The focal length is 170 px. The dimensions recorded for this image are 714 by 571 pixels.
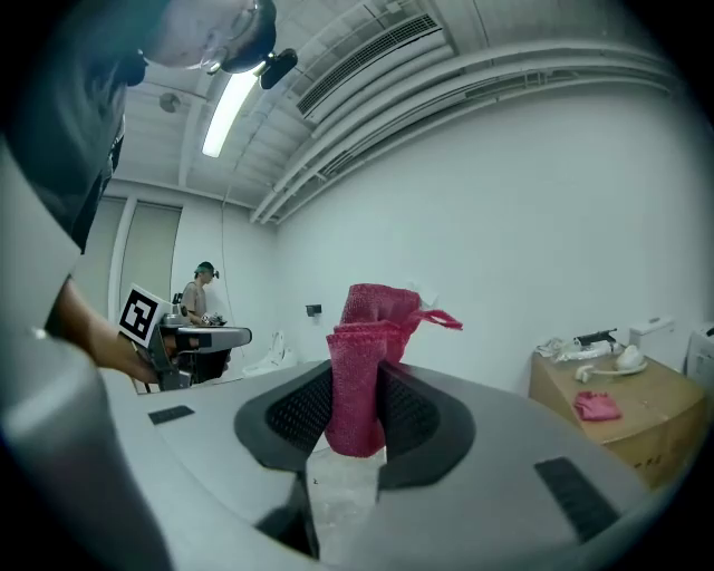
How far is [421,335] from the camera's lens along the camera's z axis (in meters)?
1.144

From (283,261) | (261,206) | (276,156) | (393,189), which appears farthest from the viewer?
(283,261)

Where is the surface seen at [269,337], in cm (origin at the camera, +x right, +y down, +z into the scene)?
(-133.8, 82.9, 229.9)

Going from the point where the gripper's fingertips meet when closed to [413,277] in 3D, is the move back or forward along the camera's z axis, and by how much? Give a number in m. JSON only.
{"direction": "forward", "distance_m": 1.090}

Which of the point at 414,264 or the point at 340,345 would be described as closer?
the point at 340,345

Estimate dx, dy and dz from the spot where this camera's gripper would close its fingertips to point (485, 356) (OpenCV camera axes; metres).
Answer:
(0.803, 0.412, 0.757)

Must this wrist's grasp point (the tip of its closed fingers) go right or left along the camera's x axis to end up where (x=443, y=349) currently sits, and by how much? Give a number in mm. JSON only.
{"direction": "right", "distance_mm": 583}

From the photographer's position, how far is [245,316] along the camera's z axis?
211.1 cm

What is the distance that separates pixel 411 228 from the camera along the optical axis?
121.8cm

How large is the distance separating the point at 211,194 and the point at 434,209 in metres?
2.739

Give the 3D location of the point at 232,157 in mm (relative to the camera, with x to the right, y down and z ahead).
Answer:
(-1482, -1464, 1440)

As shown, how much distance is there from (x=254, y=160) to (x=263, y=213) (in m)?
0.849

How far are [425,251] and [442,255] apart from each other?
0.124 m

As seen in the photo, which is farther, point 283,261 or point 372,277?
point 283,261

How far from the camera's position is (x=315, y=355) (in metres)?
1.885

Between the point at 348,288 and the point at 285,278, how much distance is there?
1.268m

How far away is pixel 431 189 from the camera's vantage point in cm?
111.7

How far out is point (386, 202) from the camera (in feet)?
4.453

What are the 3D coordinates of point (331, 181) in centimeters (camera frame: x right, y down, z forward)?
(-30.1, -113.5, 172.2)

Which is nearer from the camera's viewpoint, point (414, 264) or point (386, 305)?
point (386, 305)

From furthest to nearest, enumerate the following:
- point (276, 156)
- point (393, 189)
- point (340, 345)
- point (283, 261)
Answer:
1. point (283, 261)
2. point (276, 156)
3. point (393, 189)
4. point (340, 345)

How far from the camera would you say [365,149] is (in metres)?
1.444

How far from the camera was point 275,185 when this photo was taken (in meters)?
1.703

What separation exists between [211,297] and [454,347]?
2.709m

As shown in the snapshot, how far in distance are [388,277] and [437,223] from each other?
54.2 centimetres

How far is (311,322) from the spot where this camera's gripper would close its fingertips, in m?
1.950

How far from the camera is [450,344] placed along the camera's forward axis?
1.012 m
